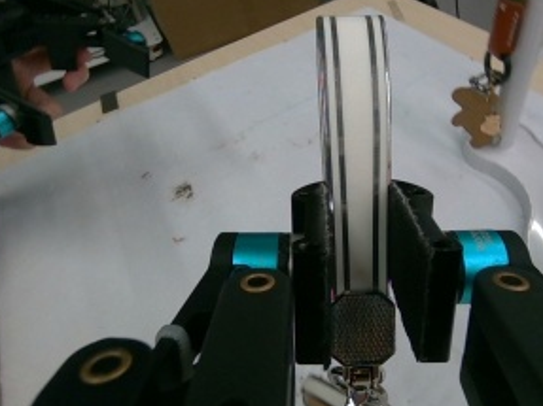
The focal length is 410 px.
Operator: i need the depth for the brown bear charm near (x=481, y=118)
Robot: Around 30.1 cm.
Operator: The spot at (x=485, y=182) from the brown bear charm near (x=481, y=118), distance?
Robot: Around 5.3 cm.
Operator: What's the z-distance of the spot at (x=517, y=257) from the camera?
Robot: Around 7.5 cm.
Operator: Let me check the distance from the spot at (x=419, y=119) to the knurled metal clasp near (x=364, y=327).
Robot: Around 33.9 cm.
